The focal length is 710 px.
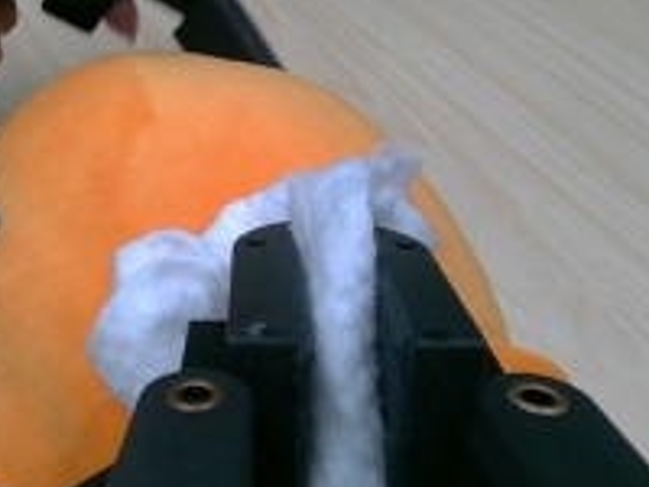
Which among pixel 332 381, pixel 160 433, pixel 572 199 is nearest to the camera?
pixel 160 433

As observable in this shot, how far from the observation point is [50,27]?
34.0 cm

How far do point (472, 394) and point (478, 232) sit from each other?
202mm

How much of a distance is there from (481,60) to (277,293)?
0.299 metres

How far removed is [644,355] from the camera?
0.238 m

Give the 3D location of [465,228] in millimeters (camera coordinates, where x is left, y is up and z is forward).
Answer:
(-52, 6, 270)

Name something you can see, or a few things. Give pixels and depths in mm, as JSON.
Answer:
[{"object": "white wipe", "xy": [329, 245], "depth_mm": 94}]

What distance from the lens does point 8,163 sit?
13.0 centimetres

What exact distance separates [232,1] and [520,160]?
0.514 feet

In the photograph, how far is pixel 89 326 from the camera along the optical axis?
98 millimetres

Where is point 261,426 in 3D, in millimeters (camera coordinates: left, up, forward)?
(7, -19, 74)

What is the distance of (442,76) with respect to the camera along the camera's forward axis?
34.0cm

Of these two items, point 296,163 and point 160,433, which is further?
point 296,163

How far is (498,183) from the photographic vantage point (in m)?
0.289

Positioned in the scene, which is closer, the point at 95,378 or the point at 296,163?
the point at 95,378

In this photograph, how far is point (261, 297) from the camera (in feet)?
0.266

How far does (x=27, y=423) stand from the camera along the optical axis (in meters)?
0.097

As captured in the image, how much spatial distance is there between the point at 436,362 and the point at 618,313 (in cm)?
19.7
